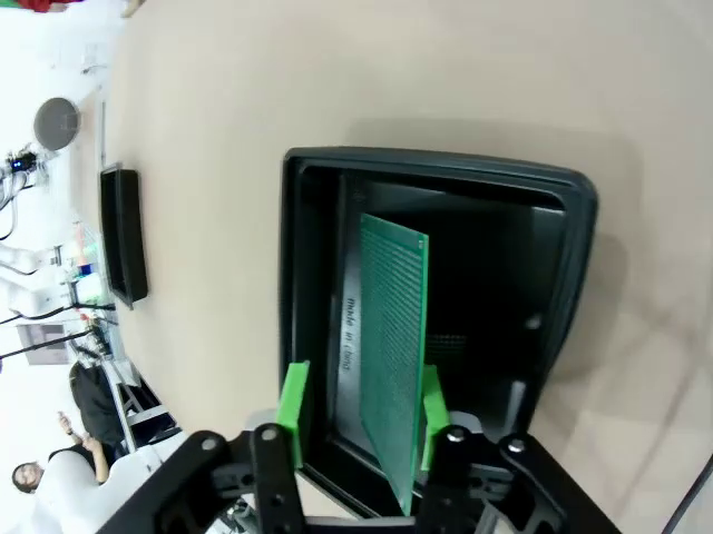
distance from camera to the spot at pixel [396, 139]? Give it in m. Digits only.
0.173

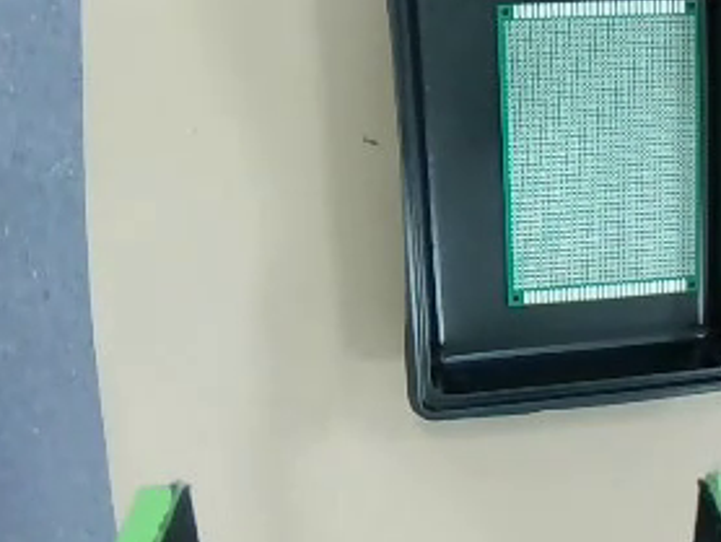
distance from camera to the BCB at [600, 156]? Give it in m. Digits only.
0.351

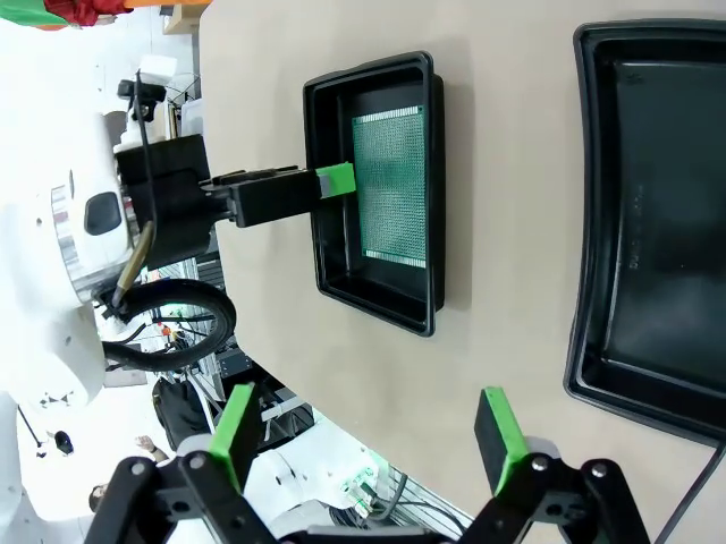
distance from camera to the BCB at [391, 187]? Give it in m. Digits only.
0.309

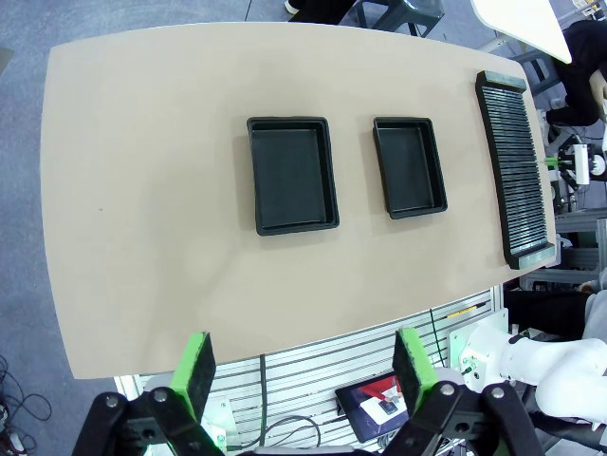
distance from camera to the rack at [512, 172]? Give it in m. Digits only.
0.719

